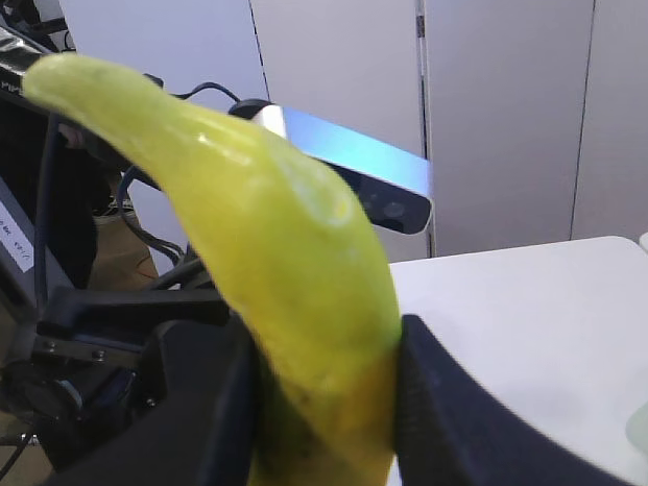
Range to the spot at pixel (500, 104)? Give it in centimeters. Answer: 128cm
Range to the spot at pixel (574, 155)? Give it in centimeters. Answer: 139cm
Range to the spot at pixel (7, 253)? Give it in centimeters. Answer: 40cm
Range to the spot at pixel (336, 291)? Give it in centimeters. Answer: 10cm
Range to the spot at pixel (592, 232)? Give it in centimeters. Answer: 150cm
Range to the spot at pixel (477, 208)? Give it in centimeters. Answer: 141cm
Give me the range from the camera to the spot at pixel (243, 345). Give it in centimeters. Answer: 10cm
